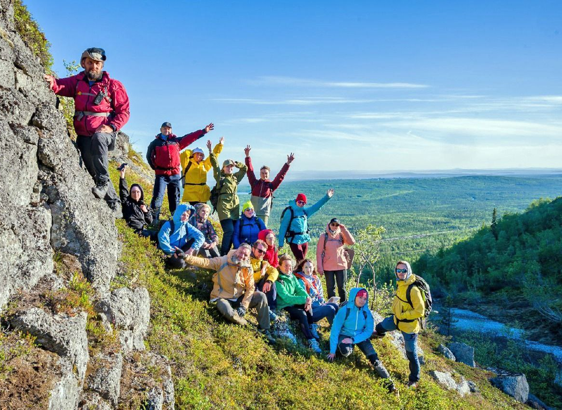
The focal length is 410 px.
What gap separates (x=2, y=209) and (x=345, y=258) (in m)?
10.1

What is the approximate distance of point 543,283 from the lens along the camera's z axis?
6544cm

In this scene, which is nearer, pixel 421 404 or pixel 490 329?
pixel 421 404

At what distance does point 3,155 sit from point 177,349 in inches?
200

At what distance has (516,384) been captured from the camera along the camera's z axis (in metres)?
22.9

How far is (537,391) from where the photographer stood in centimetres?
3014

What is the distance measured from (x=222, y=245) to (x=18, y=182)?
691 cm

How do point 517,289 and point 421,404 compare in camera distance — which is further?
point 517,289

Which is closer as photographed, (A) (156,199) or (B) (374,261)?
(A) (156,199)

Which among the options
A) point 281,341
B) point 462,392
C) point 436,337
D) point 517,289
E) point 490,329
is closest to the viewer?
point 281,341

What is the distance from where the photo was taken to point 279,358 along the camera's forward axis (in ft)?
35.4

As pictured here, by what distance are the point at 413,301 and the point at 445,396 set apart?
482 centimetres

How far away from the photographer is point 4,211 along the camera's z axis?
640 centimetres

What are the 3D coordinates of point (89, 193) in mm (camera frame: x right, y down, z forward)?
(-4051, -243, 8578)

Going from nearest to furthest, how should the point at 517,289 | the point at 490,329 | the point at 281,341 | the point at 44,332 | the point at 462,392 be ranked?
the point at 44,332
the point at 281,341
the point at 462,392
the point at 490,329
the point at 517,289

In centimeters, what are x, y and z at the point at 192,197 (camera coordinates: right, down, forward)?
(-288, -25, 1329)

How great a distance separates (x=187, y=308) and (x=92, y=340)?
337 cm

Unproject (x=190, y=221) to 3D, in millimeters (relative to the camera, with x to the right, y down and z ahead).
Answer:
(-2781, 519, 12547)

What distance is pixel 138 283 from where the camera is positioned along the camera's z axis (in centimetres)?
949

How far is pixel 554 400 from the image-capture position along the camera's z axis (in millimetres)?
28531

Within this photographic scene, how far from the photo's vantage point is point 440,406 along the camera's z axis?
39.7ft

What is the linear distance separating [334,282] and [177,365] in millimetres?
6945

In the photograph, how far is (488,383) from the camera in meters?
22.0
